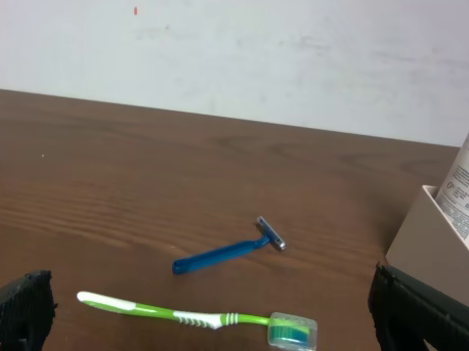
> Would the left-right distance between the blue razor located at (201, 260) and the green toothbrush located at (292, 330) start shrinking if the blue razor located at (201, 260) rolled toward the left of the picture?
No
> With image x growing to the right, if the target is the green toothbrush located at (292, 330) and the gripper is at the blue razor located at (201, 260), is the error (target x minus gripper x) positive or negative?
Positive
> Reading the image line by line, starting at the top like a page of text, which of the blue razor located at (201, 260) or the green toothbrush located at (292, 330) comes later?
The green toothbrush
